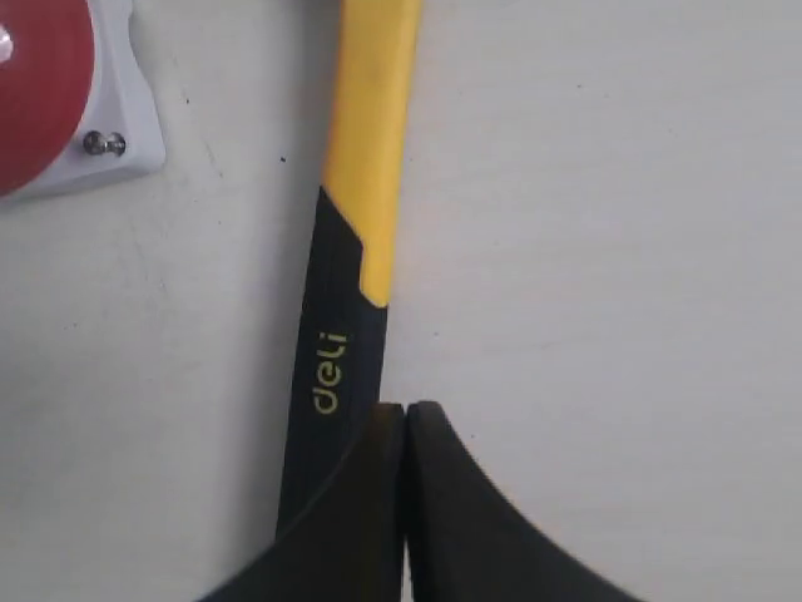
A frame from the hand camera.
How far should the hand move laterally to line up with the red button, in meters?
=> left: 0.103
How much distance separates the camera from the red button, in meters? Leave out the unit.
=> 0.180
